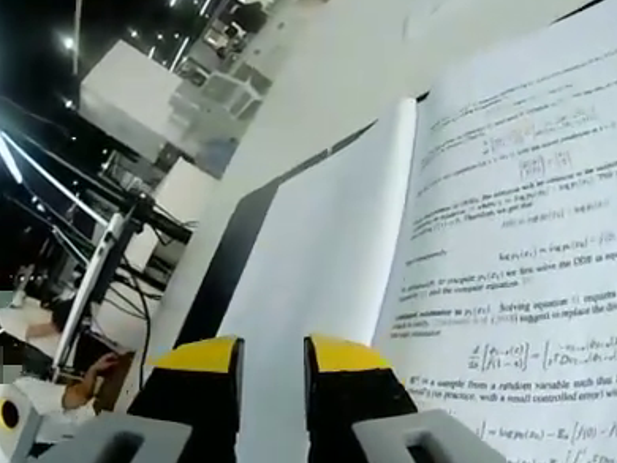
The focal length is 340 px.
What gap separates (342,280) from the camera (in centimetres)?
20.1

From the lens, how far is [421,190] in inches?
6.97

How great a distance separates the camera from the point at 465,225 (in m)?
0.141

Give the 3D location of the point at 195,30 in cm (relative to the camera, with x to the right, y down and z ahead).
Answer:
(-165.7, -303.9, 419.4)

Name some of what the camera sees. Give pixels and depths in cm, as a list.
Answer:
- blank page (295,267): 25.7 cm
- printed page (552,220): 10.5 cm

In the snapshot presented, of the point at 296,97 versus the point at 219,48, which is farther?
the point at 219,48

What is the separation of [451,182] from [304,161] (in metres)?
0.216

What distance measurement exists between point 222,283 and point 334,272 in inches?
7.57

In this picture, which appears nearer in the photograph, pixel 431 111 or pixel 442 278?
pixel 442 278

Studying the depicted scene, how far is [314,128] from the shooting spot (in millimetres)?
386

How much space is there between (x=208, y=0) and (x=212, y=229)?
509.8cm

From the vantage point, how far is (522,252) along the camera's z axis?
0.365ft

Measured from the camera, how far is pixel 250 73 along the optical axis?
2854 mm

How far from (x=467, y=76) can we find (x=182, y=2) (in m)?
5.341

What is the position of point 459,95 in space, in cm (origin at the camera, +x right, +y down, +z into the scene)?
(9.6, -8.1, 18.0)

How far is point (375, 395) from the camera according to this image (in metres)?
0.080

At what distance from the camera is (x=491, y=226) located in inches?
5.08

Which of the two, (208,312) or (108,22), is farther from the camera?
(108,22)
